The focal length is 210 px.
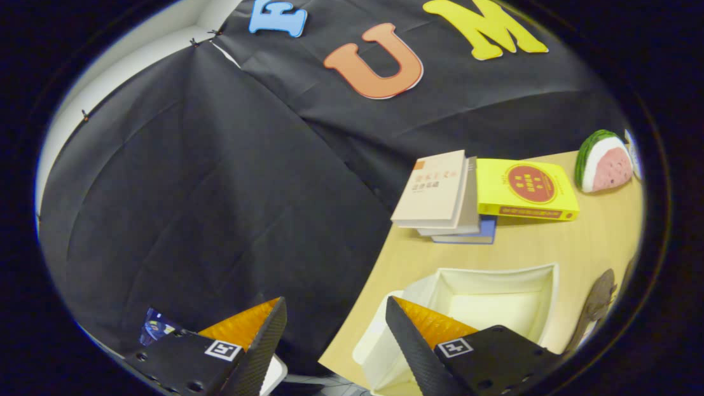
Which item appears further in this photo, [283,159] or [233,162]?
[283,159]

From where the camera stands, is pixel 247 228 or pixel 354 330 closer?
pixel 354 330

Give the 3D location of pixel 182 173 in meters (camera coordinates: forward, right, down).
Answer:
(0.541, -0.604, -0.112)

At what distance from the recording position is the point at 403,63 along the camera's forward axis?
525 mm

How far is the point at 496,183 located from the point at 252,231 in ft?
2.639

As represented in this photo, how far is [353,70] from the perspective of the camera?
61.8 cm

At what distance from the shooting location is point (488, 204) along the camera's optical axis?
0.368 meters

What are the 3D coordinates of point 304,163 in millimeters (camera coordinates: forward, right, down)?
(848, -201, -169)

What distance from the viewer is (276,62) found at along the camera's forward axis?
656 mm

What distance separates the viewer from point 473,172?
495mm

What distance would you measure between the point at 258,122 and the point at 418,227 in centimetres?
74.3

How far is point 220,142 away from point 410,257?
800mm

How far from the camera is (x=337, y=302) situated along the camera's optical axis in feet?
2.967

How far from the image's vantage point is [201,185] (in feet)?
1.944

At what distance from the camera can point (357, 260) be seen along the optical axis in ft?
3.260

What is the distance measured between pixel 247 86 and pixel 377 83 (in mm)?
559

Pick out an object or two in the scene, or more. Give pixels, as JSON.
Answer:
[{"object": "white box", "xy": [549, 288]}, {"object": "yellow book", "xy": [526, 189]}, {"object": "toy watermelon slice", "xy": [607, 161]}, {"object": "tabletop", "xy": [590, 243]}]

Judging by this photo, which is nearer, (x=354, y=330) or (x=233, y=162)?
(x=354, y=330)
